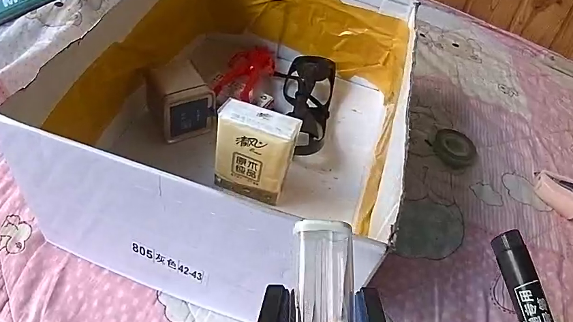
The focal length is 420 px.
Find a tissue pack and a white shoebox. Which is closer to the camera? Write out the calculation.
Tissue pack: pixel (255, 153), depth ≈ 28.9 cm
White shoebox: pixel (157, 198), depth ≈ 18.7 cm
Comparison: 18.7 < 28.9
Closer: white shoebox
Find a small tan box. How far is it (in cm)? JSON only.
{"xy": [180, 104], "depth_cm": 32.2}
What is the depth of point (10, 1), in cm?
34.8
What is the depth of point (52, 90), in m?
0.227
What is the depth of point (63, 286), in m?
0.243
